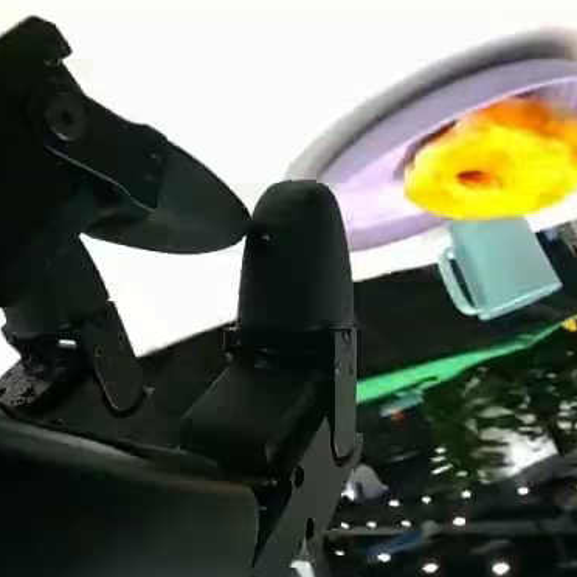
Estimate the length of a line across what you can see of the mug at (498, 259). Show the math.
Real span ≈ 9.0 cm
Edges: (445, 286), (536, 241)
Span in pixels = sqrt((536 - 445)^2 + (286 - 241)^2) = 102 px
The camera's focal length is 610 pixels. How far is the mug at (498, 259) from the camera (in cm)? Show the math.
Distance from the camera = focal length * real span / span in pixels = 610 * 9.0 / 102 = 53.8 cm
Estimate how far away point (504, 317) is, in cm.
111.5
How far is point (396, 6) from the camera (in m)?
0.232
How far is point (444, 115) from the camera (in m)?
0.283
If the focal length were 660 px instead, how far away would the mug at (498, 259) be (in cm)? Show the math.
Distance from the camera = focal length * real span / span in pixels = 660 * 9.0 / 102 = 58.2 cm
